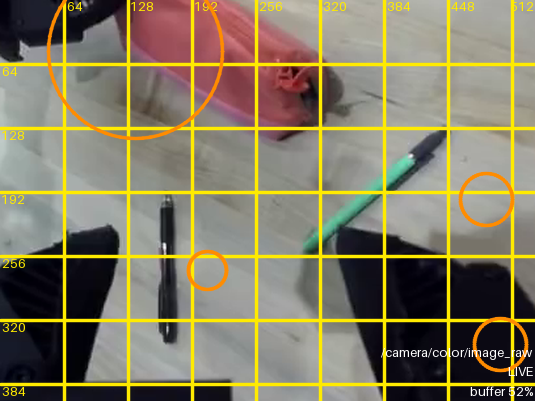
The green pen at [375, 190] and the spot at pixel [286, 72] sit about twelve centimetres from each other.
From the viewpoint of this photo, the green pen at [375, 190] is thirty-nine centimetres away.
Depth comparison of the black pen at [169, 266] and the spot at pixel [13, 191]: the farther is the spot at pixel [13, 191].
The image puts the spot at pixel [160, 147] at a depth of forty-seven centimetres.
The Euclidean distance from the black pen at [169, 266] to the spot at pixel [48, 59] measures twenty-nine centimetres.
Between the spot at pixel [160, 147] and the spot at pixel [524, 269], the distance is thirty-two centimetres.
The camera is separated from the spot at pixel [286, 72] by thirty-four centimetres.
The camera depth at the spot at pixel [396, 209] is thirty-nine centimetres.
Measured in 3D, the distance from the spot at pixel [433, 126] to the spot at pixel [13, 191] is forty-five centimetres.
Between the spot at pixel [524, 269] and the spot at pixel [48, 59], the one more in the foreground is the spot at pixel [524, 269].
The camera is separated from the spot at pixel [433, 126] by thirty-eight centimetres.
